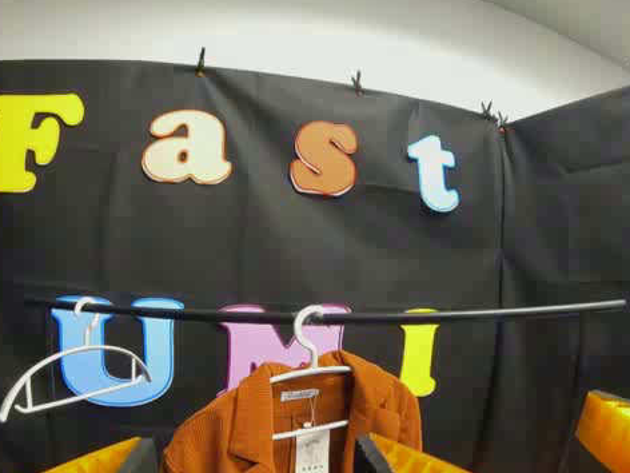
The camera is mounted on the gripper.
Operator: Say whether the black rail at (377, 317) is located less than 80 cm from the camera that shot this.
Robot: Yes.
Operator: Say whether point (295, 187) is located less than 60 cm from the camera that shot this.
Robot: No.
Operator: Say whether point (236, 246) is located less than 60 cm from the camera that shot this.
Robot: No.
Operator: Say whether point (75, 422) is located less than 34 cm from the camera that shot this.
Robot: No.
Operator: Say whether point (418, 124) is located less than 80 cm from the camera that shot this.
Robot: No.
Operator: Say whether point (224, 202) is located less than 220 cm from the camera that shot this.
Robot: Yes.
